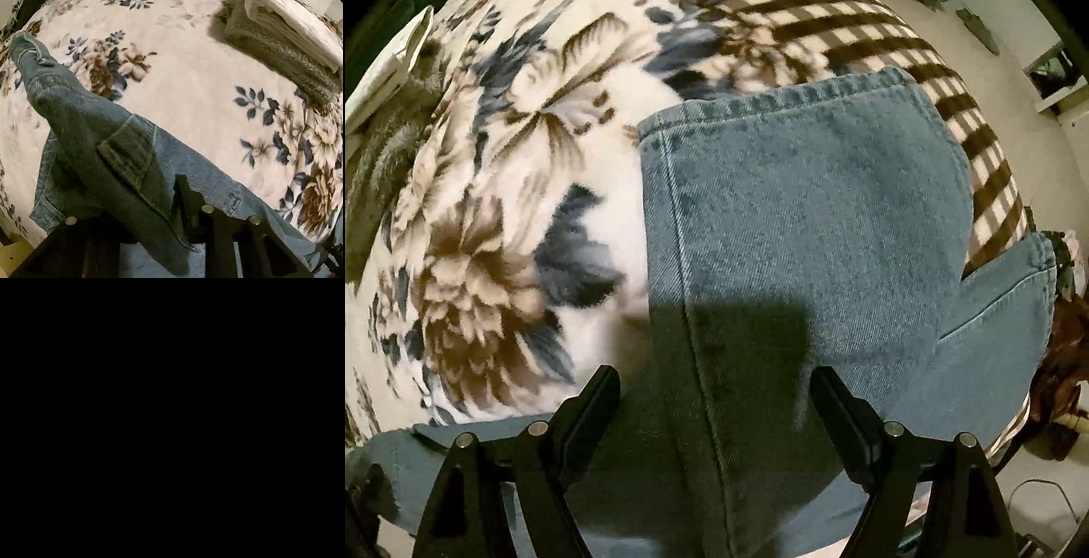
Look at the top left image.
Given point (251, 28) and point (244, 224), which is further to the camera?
point (251, 28)

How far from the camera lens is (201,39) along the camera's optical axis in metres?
0.238

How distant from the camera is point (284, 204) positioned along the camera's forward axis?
19.4 cm

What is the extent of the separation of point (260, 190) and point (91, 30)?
41.3 centimetres

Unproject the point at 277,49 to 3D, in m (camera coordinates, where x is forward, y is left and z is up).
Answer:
(0.199, -0.193, 0.159)

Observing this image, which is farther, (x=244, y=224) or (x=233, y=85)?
(x=233, y=85)

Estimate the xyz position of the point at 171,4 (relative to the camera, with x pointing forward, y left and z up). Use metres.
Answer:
(0.255, -0.005, 0.298)

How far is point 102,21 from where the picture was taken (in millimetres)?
235

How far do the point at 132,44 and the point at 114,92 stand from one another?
0.336ft

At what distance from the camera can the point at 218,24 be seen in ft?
0.838

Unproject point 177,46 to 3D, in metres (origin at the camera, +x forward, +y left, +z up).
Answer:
(0.233, -0.012, 0.155)

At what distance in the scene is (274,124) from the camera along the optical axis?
8.57 inches

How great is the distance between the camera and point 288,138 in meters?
0.216

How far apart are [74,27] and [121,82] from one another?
0.201 m

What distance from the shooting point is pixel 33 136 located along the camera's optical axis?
0.585 feet

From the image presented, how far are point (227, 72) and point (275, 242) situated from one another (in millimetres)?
241

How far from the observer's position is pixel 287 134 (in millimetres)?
217

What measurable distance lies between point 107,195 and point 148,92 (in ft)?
0.550

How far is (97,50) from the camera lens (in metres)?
0.230

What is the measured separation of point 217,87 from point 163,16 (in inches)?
7.43

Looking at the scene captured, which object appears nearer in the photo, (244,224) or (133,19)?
(244,224)
